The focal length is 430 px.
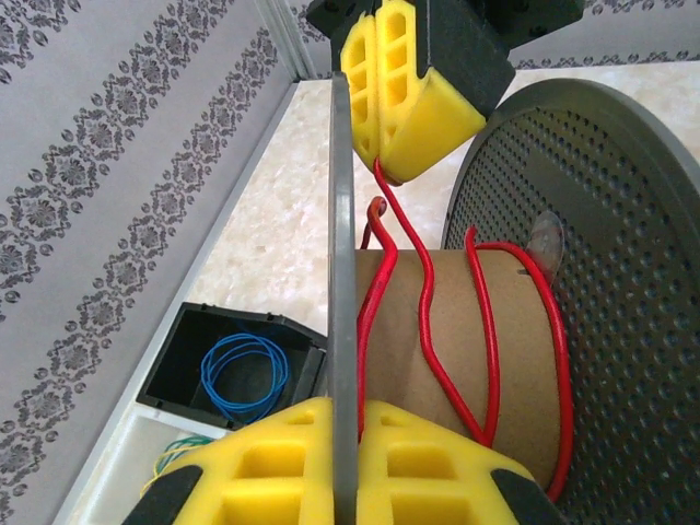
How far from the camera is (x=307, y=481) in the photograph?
62mm

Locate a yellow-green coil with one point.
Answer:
(175,454)

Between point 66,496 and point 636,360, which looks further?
point 66,496

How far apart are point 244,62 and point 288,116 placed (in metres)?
0.112

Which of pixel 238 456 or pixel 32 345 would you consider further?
pixel 32 345

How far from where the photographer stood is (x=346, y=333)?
0.062 meters

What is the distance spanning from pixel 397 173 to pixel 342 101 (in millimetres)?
81

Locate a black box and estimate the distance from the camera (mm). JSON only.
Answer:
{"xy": [185, 345], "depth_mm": 500}

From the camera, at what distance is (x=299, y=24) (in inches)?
30.43

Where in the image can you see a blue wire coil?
[242, 371]

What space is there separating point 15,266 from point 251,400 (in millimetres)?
291

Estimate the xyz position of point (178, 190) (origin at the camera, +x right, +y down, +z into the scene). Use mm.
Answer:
(-243, -112, 637)

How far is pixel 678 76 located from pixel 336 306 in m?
0.707

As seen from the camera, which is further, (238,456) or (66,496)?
(66,496)

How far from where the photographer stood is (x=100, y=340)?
55.1cm

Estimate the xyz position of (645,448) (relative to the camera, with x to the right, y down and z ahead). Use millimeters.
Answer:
(61, 37, 86)

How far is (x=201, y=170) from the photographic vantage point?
0.673 meters

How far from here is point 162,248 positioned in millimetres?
622

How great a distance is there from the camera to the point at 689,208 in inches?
3.01

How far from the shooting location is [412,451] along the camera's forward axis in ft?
0.239
